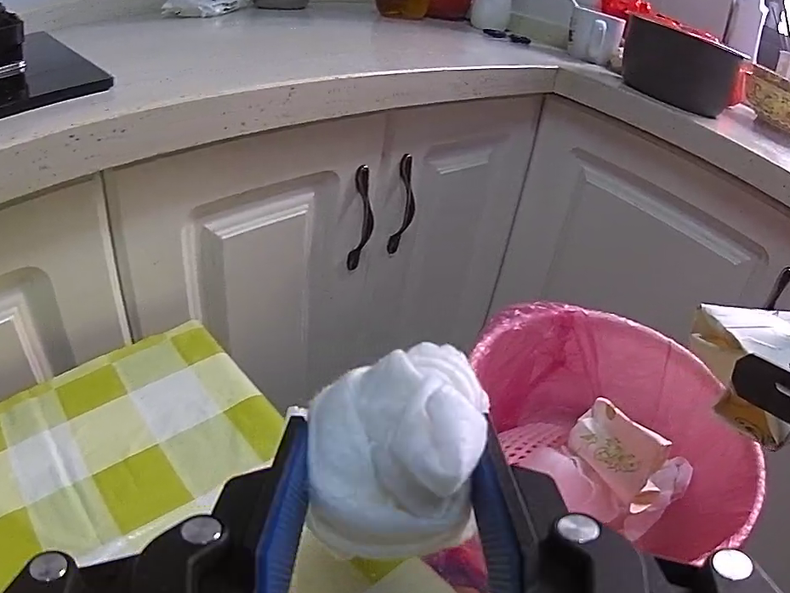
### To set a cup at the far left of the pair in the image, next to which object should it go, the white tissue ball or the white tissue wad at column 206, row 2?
The white tissue wad

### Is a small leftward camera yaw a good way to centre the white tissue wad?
Yes

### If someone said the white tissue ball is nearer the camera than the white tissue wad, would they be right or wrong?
Right

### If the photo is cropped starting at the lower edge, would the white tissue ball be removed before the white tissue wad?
Yes

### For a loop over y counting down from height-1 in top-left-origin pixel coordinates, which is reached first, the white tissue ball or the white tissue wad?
The white tissue ball

